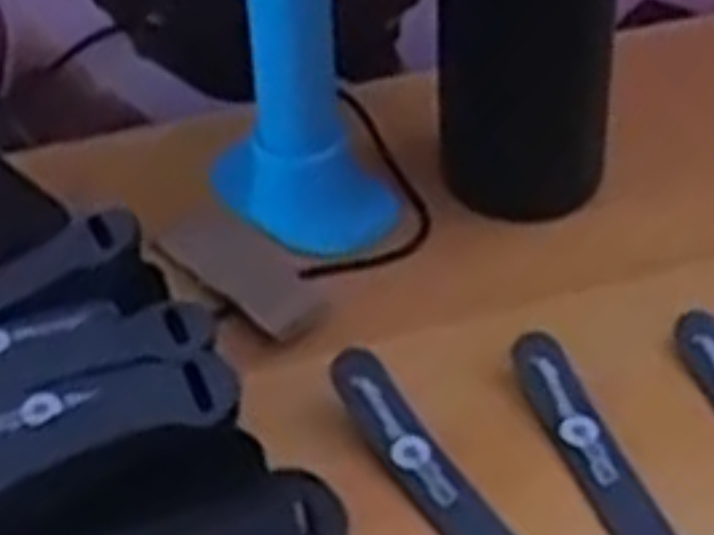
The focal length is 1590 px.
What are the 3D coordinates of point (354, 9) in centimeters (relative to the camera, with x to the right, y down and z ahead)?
(-0.2, -13.4, 82.3)

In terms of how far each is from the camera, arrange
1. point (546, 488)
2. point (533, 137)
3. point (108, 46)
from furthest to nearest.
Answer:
1. point (108, 46)
2. point (533, 137)
3. point (546, 488)

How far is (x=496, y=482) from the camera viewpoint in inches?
21.72

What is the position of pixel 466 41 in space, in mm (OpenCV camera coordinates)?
(45, -93, 650)

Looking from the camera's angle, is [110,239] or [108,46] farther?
[108,46]

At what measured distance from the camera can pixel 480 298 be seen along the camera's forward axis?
0.640 metres

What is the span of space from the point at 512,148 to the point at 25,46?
24.3 cm

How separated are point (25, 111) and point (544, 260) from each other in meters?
0.274

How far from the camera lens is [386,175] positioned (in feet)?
2.332

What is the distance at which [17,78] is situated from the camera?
76.2 centimetres

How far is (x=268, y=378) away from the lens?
58.4cm

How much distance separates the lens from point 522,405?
1.904 ft

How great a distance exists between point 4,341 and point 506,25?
23.0 cm

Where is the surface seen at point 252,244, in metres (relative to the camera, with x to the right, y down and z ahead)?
(-0.043, -0.010, 0.663)

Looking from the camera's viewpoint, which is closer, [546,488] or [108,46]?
[546,488]

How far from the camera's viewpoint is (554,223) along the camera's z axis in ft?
2.212

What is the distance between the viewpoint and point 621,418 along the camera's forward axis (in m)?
0.575

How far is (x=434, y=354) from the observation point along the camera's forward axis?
1.975ft

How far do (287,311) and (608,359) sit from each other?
12.7cm

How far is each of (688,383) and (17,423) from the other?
0.242 metres

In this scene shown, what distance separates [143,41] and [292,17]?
14.0 cm

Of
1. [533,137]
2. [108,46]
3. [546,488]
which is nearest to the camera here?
[546,488]
